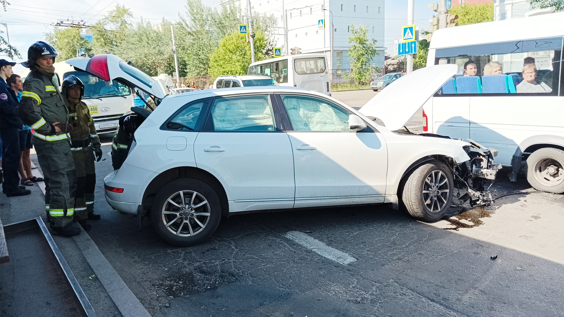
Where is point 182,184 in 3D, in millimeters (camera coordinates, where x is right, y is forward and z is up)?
(-1035, 4348, -269)

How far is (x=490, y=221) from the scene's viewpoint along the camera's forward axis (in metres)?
5.13

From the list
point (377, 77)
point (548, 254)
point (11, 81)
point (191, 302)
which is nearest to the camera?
point (191, 302)

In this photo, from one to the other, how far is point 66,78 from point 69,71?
9.32 m

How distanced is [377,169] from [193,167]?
2.10m

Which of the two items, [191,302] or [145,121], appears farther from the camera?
[145,121]

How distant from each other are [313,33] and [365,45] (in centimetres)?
2180

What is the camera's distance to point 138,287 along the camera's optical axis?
3.65 m

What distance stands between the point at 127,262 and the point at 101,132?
961cm

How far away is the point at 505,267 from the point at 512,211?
1.94 m

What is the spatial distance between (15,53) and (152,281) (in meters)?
12.4

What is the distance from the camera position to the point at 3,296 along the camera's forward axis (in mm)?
3516

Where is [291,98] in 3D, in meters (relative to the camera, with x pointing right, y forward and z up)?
(0.11, 4.81, 0.70)

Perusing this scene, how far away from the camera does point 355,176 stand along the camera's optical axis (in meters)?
4.80

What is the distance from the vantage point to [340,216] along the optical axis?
17.8 feet

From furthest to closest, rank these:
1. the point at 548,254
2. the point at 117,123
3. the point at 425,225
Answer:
the point at 117,123 → the point at 425,225 → the point at 548,254

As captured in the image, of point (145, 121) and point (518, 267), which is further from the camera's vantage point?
point (145, 121)

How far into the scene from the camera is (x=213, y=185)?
457cm

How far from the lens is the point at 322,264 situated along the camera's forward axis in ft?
13.1

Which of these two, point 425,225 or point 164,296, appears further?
point 425,225

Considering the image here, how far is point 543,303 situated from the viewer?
3207 mm

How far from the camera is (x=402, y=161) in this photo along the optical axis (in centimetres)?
494

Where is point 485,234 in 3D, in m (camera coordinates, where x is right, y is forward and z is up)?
(2.31, 4.71, -0.85)
